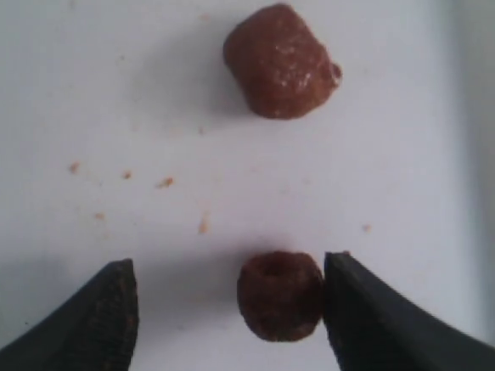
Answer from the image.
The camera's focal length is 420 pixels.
Prompt: To line the tool tip up with the tray at (164, 182), do you move up or down in the image?
Response: Up

Prompt: What's the approach-axis offset to the tray at (164, 182) from the fingertips? Roughly is fine.
Response: 2 centimeters

Prompt: Estimate the left/right move needed to align the gripper with the tray at (164, 182). Roughly is fine.
Response: Left by 2 centimeters

